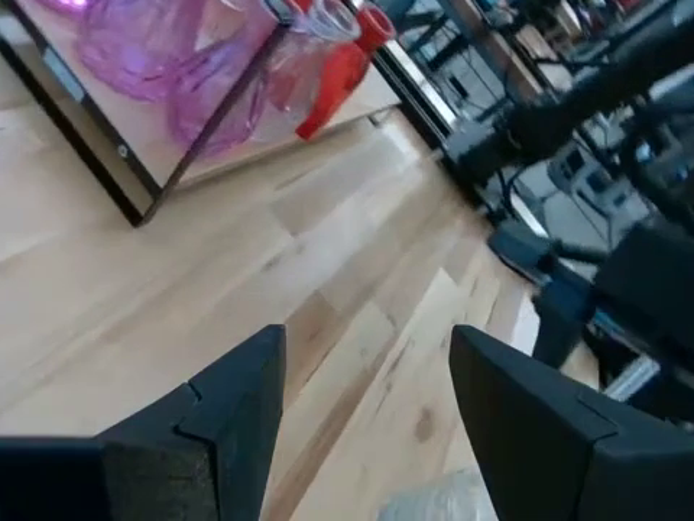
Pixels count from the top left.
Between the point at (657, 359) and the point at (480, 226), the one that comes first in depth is the point at (657, 359).
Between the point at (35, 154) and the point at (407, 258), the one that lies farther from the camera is the point at (407, 258).
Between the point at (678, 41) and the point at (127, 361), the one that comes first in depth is the point at (127, 361).
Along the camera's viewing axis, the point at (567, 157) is 115 inches out.
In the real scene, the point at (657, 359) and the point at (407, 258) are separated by 12 inches, point to point.
